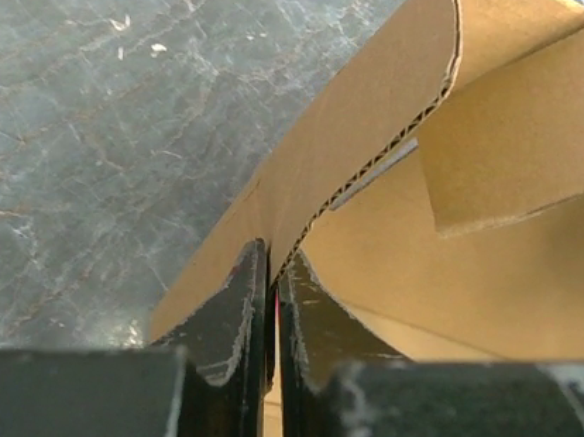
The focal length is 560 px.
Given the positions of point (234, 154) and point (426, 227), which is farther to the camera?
point (234, 154)

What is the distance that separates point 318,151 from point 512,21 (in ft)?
0.219

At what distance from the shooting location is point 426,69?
10.8 centimetres

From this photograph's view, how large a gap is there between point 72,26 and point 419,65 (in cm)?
24.0

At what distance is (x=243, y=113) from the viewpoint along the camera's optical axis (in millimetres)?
332

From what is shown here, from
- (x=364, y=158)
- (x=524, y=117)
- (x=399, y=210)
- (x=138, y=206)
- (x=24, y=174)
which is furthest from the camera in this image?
(x=138, y=206)

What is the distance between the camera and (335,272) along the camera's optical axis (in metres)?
0.273

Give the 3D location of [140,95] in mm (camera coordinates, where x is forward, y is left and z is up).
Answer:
(300, 84, 68)

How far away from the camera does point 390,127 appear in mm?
109

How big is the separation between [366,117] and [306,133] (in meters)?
0.032

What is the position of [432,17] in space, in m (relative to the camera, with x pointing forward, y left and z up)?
(0.117, -0.030, 0.043)

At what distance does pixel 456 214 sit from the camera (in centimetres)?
16.2

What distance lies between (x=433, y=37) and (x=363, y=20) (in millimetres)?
314

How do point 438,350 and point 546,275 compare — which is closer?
point 546,275

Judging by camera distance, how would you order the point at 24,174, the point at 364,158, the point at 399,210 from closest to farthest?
the point at 364,158, the point at 399,210, the point at 24,174

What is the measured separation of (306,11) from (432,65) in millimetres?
295

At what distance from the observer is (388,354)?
82 mm

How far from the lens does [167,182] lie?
297 mm

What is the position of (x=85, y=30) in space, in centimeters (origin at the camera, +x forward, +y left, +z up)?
(29.2, 11.3, 10.3)

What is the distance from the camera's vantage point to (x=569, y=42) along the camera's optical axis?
15.4 cm

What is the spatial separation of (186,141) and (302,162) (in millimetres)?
179

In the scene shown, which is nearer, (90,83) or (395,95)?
(395,95)

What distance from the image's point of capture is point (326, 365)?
7.5 cm
